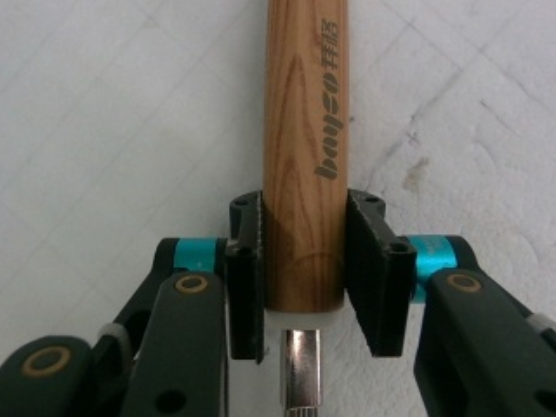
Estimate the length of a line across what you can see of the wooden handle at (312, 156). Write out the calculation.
Actual span: about 1.9 cm
Edge pixels: (264, 155), (347, 157)
Span in the image = sqrt((347 - 264)^2 + (157 - 155)^2) = 83 px
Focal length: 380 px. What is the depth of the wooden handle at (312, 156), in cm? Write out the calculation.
Distance = focal length * actual span / span in the image = 380 * 1.9 / 83 = 8.7 cm
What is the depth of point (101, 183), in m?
0.109
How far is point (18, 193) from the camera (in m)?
0.110
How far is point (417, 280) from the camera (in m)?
0.076
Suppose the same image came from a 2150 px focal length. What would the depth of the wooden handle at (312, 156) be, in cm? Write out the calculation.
Distance = focal length * actual span / span in the image = 2150 * 1.9 / 83 = 49.2 cm
